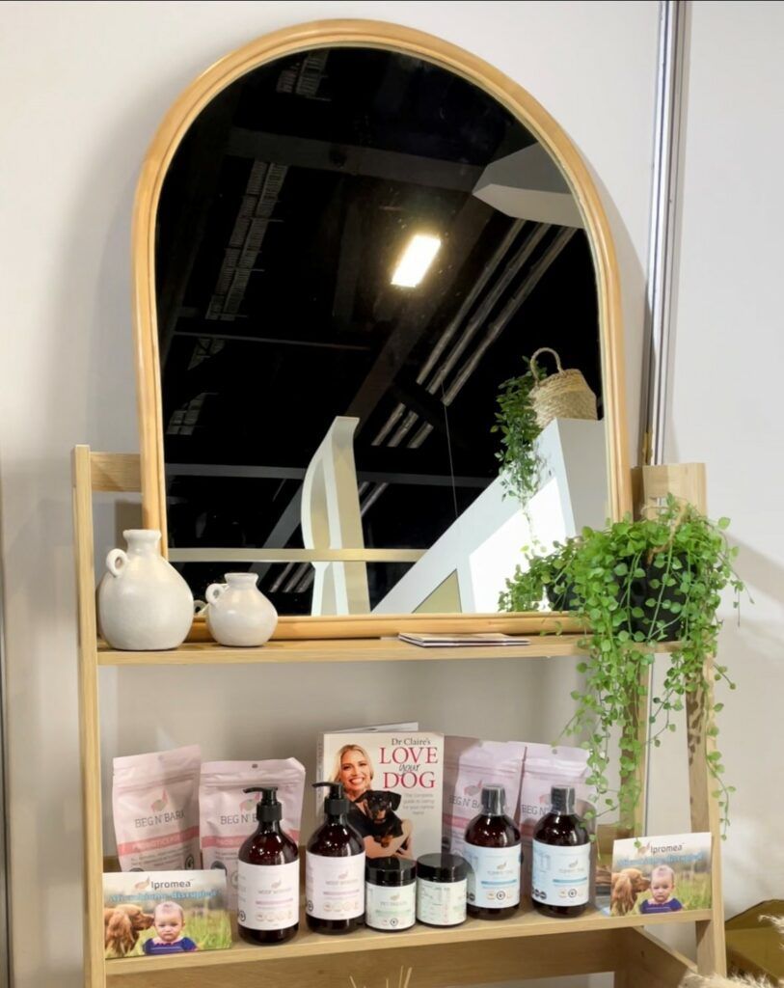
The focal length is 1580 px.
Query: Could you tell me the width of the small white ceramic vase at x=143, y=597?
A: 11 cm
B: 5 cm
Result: A
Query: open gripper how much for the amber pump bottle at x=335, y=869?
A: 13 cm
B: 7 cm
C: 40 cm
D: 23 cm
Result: B
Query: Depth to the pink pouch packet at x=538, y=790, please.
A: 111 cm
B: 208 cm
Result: B
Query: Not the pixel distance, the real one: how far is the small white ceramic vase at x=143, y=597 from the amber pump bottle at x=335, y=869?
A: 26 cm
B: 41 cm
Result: B
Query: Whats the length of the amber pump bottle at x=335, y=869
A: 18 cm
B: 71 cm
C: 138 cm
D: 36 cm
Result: A
